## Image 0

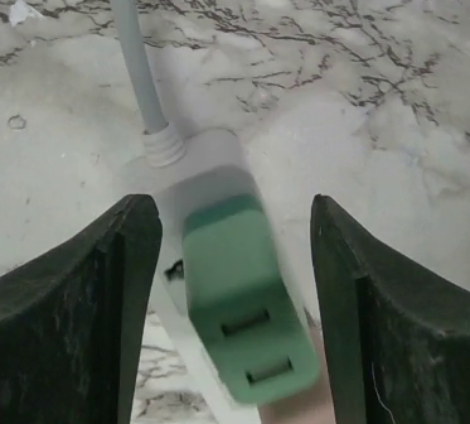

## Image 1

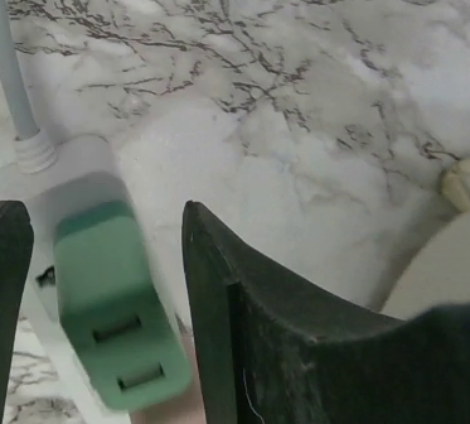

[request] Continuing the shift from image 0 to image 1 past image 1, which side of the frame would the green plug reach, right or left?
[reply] Left.
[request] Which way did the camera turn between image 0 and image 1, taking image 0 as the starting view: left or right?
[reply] Right.
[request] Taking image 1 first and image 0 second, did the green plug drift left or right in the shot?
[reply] Right.
